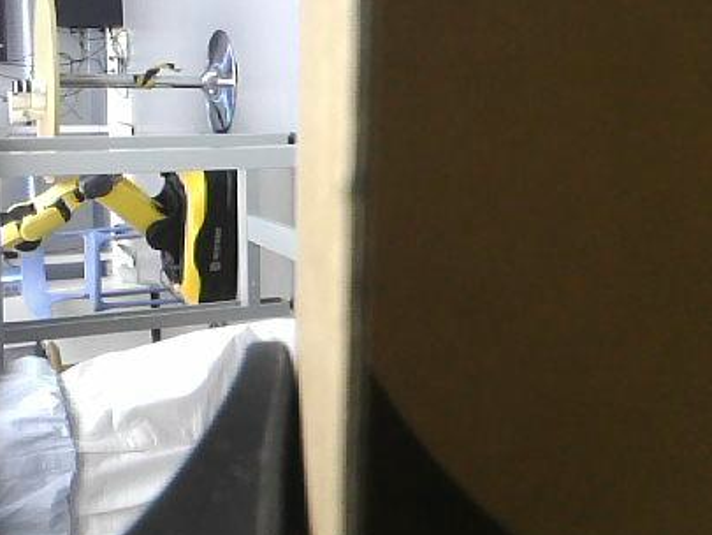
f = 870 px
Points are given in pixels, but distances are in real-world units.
Query: What is the distance between pixel x=250, y=7 and pixel x=171, y=197, measured point to point? Round it. Reply in plain English.
Result: ~1.0 m
Query: the depth at pixel x=250, y=7? Round it. Reply in plain English.
Result: Roughly 3.1 m.
Query: I want to know how far pixel x=271, y=224 is from pixel x=32, y=534. Round it. Reply in plain English.
Result: 1.4 m or so.
